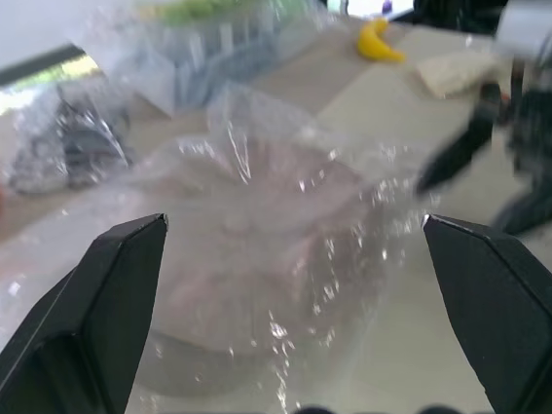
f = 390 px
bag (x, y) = [275, 228]
